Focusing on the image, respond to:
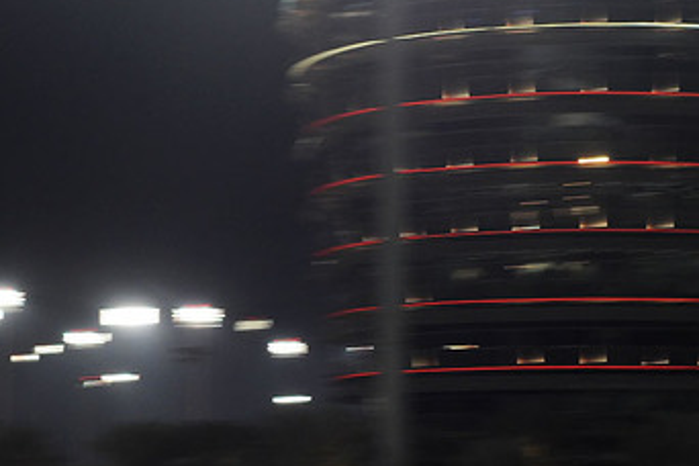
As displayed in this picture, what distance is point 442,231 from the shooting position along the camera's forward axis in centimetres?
7481

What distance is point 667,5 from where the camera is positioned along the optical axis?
2990 inches

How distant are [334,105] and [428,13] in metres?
5.59

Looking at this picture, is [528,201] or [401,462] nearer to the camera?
[401,462]

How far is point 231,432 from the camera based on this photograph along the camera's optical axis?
6337 cm

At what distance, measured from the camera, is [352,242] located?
78031 mm

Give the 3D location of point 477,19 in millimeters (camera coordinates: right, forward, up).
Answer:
(5171, 76469, 8629)

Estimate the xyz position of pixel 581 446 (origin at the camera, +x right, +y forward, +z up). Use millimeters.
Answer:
(7815, 62854, -7188)

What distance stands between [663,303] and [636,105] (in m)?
7.93

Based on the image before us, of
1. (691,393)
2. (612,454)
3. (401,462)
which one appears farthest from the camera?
(691,393)

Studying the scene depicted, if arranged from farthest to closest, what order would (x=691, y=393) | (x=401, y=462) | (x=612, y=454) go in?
(x=691, y=393), (x=612, y=454), (x=401, y=462)

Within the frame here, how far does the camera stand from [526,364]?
73.8m

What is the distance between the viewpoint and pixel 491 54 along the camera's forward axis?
7551 cm

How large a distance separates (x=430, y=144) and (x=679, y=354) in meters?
13.0

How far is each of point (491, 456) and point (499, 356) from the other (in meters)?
16.3

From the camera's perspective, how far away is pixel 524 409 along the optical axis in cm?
6809

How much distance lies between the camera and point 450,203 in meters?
74.9

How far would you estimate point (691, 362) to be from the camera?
74250 mm

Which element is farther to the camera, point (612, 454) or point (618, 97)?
point (618, 97)

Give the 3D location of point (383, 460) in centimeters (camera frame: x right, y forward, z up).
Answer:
(63, 3461, -423)

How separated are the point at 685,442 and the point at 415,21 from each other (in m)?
24.8

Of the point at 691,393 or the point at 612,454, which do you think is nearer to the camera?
the point at 612,454

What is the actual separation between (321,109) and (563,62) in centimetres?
1091
